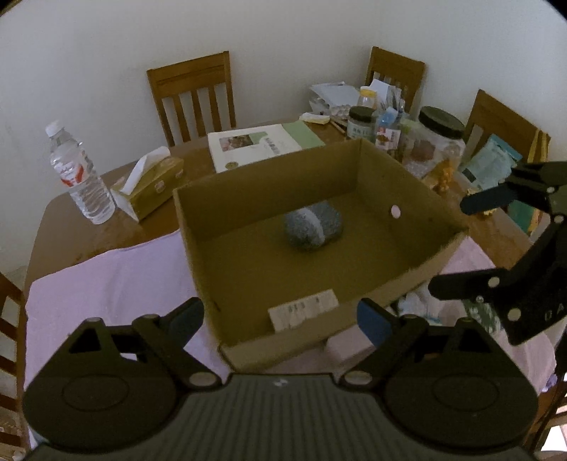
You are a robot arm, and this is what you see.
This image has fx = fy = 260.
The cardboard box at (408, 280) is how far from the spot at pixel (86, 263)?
45.9 cm.
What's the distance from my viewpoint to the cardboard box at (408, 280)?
21.8 cm.
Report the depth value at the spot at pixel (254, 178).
34.2 cm.
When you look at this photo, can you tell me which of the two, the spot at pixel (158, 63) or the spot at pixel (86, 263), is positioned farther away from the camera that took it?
The spot at pixel (158, 63).
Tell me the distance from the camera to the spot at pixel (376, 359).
6.7 cm.
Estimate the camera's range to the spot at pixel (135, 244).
38.0 cm.
